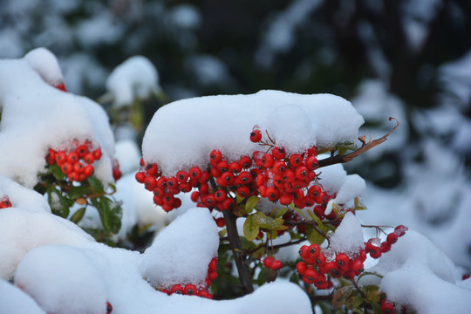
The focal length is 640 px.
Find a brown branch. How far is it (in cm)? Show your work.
Location: (358, 151)
Endpoints: (318, 167), (398, 126)
Span in pixels = sqrt((398 - 318)^2 + (167 - 126)^2) = 90 px
Real span: about 5.2 cm
Distance from the camera = focal length * real span / span in pixels = 640 * 5.2 / 90 = 37.0 cm
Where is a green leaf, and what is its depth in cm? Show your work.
Location: (108, 214)
Endpoints: (99, 197), (117, 232)
Span in pixels = sqrt((117 - 99)^2 + (232 - 197)^2) = 39 px
Real span: about 2.8 cm
Distance from the camera = focal length * real span / span in pixels = 640 * 2.8 / 39 = 45.9 cm
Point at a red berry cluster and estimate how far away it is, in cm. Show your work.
Location: (242, 180)
Endpoints: (139, 181), (315, 178)
Span in pixels = sqrt((315 - 139)^2 + (181 - 178)^2) = 176 px
Real span: about 10.2 cm
Distance from the camera = focal length * real span / span in pixels = 640 * 10.2 / 176 = 37.1 cm
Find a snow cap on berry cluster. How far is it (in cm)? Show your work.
Location: (236, 123)
Endpoints: (144, 139), (358, 114)
Span in pixels = sqrt((358 - 144)^2 + (139 - 114)^2) = 215 px
Real span: about 12.7 cm
Distance from the camera = focal length * real span / span in pixels = 640 * 12.7 / 215 = 37.8 cm
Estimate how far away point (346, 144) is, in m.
0.372
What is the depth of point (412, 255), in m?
0.390
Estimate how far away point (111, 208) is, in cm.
45.2
